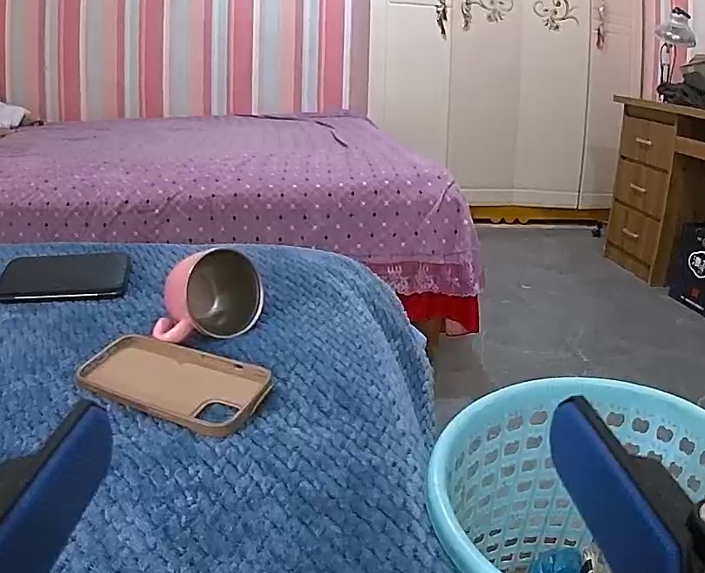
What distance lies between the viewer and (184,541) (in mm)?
255

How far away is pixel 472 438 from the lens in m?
0.373

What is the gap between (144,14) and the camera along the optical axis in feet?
8.639

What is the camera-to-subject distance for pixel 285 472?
0.308 meters

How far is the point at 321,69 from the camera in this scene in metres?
2.914

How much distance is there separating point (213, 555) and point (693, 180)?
2.171 meters

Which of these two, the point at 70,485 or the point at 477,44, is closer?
the point at 70,485

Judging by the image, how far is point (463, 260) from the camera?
1.220 m

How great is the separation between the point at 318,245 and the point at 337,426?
857mm

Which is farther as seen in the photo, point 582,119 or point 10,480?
point 582,119

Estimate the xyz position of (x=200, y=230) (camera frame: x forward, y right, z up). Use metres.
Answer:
(1.142, -0.333, 0.120)

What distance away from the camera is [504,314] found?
1.719 m

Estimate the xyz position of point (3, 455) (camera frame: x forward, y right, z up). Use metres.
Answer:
(0.289, -0.227, -0.117)

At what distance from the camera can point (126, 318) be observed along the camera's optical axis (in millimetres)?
484

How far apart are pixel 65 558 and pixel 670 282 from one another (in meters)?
2.256

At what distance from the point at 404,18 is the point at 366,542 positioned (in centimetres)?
247.5

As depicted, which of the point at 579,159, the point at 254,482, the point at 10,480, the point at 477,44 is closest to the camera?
the point at 10,480

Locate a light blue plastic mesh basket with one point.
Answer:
(509, 481)
